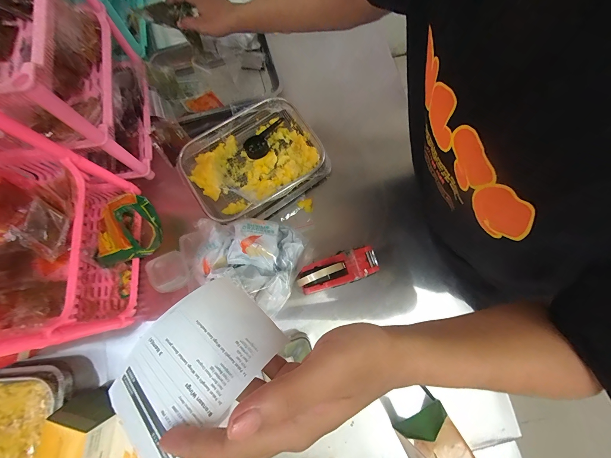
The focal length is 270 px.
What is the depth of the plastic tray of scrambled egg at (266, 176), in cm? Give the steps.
Opposite edges: (196, 199), (313, 131)
Real size ≈ 30.9 cm
Size in the image = √((313 - 196)² + (199 - 131)²) = 135 px
Distance = focal length · real size / size in the image = 270 · 30.9 / 135 = 61.8 cm
